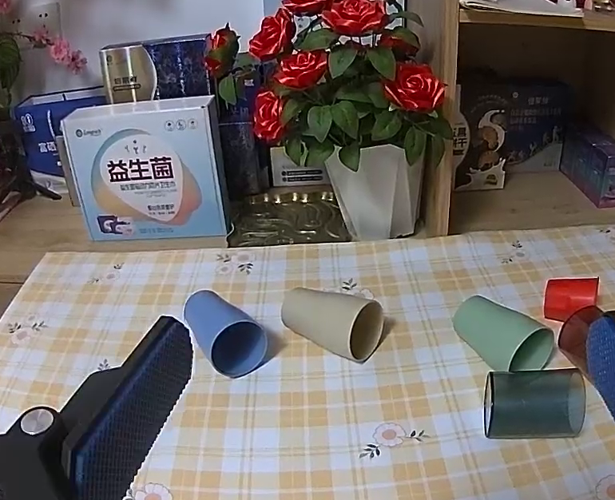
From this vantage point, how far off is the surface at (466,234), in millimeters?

Approx. 747 mm

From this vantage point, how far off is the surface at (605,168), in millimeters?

Approx. 787 mm

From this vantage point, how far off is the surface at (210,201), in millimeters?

Approx. 823 mm

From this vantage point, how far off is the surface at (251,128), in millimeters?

Approx. 890 mm

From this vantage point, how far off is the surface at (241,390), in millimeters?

Approx. 523 mm

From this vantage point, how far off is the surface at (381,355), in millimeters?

Approx. 554 mm

